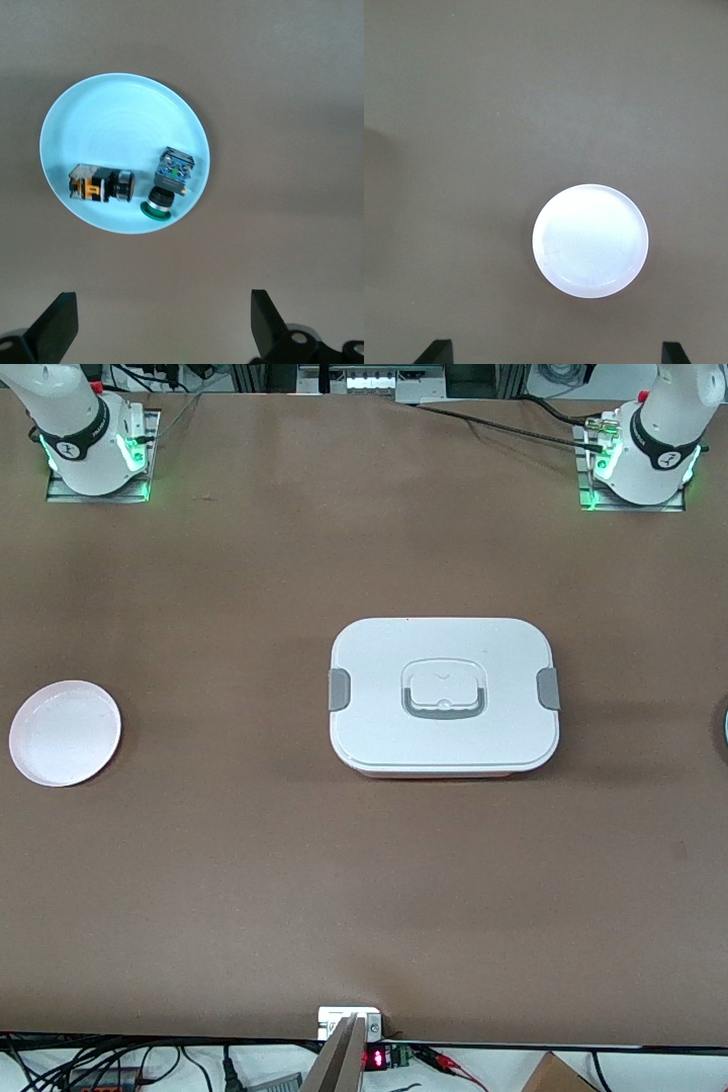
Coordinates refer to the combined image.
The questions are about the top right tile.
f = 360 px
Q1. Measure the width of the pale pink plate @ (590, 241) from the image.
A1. 18.7 cm

